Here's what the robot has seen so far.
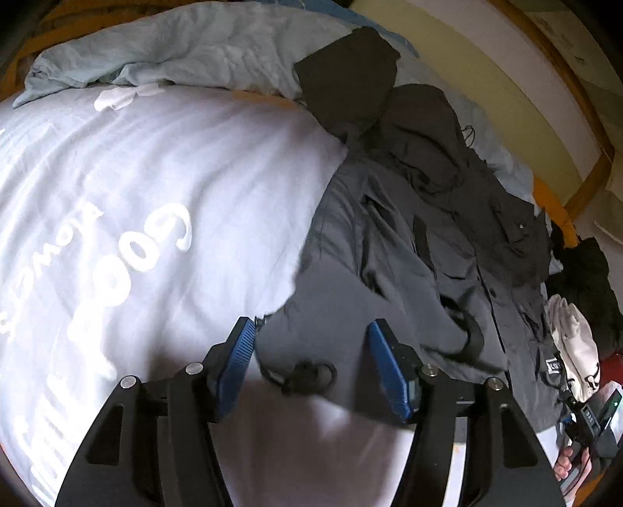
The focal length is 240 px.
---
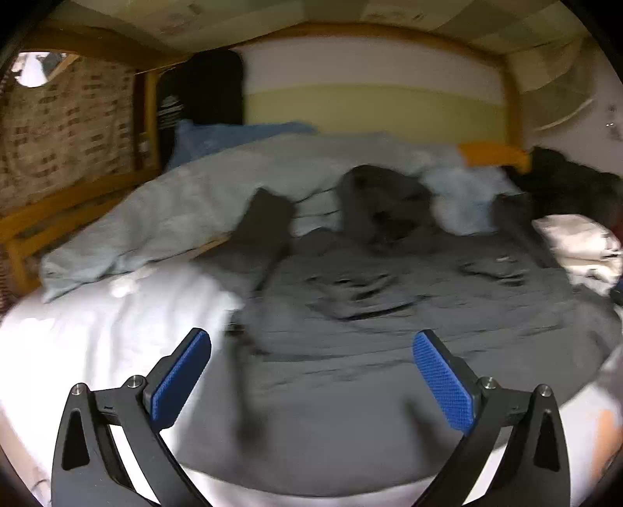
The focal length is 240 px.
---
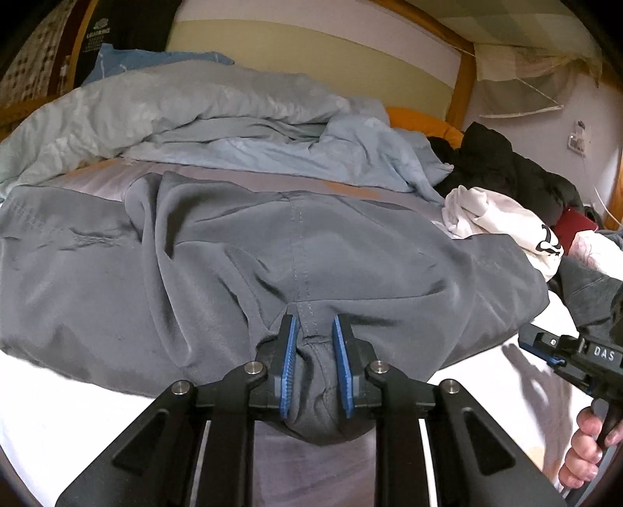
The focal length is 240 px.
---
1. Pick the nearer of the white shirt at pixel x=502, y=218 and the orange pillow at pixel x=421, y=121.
the white shirt
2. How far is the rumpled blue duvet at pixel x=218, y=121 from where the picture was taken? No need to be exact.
approximately 0.49 m
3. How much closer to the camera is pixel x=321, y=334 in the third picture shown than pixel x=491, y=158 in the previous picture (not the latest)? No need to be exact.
0.68 m
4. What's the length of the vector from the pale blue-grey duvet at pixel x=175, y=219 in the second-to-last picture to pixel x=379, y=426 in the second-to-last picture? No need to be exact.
approximately 0.64 m
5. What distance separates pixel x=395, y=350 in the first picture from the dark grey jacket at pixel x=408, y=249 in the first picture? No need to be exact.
approximately 0.11 m
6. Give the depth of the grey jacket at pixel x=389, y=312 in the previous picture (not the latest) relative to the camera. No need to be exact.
approximately 0.29 m
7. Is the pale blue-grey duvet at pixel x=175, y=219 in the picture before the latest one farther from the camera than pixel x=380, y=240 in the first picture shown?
yes
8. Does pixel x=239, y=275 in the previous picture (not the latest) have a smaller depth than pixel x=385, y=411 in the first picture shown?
no
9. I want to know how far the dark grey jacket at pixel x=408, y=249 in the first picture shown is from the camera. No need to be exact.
approximately 0.18 m
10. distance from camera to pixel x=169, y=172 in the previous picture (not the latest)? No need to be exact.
approximately 0.65 m
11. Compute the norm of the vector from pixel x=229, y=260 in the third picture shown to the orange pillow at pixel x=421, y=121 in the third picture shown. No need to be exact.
approximately 1.08 m
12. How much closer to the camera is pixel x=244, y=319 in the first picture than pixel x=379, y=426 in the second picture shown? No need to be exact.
0.05 m
